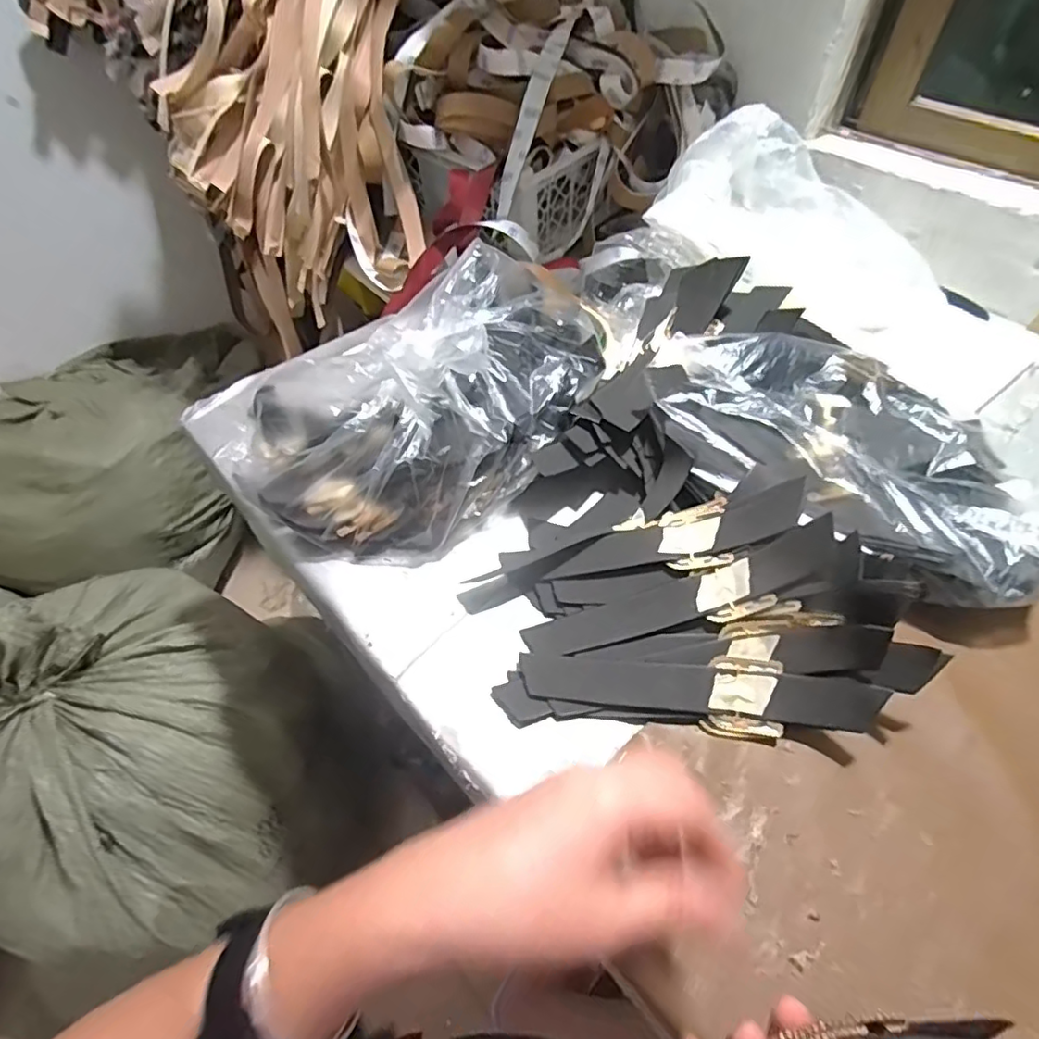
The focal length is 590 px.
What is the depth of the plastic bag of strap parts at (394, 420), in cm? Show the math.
Edge pixels: (264, 514), (594, 319)
Physical span: about 32.8 cm
Span in the image = sqrt((594 - 264)^2 + (514 - 319)^2) = 383 px
Depth = focal length * physical span / span in the image = 590 * 32.8 / 383 = 50.5 cm
